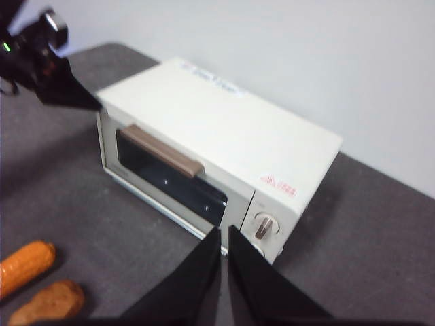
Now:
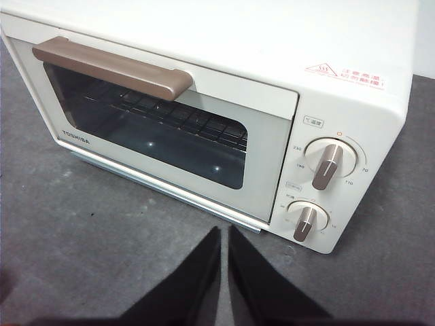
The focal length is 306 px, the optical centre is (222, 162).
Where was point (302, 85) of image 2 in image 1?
[256, 187]
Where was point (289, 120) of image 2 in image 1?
[249, 200]
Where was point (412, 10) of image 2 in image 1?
[336, 144]
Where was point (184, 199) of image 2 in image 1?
[181, 223]
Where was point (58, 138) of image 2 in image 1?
[105, 167]
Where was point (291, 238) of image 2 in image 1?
hidden
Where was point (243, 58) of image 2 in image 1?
[232, 164]
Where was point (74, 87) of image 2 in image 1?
[128, 140]
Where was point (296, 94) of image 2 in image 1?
[254, 189]
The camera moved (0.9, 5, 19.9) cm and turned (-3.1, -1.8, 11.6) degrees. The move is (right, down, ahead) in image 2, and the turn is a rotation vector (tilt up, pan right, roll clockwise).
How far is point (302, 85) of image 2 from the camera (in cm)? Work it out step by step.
In image 1: (256, 187)
Lens distortion: small
Without the rotation = (256, 187) rotated by (3.1, 1.8, -11.6) degrees = (268, 162)
Disparity in y = 162 - 85 = 77 px
Pixels from centre = 162 - 162 = 0 px
Depth = (focal length * move down - pixels from centre * move ahead) / disparity = (306 * 5 - 0 * 19.9) / 77 = (1530 - 0) / 77 = 1530 / 77 = 19.9 cm
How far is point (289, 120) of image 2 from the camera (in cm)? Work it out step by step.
In image 1: (249, 200)
Lens distortion: small
Without the rotation = (249, 200) rotated by (3.1, 1.8, -11.6) degrees = (264, 176)
Disparity in y = 176 - 120 = 56 px
Pixels from centre = 176 - 162 = 14 px
Depth = (focal length * move down - pixels from centre * move ahead) / disparity = (306 * 5 - 14 * 19.9) / 56 = (1530 - 278.6) / 56 = 1251.4 / 56 = 22.3 cm
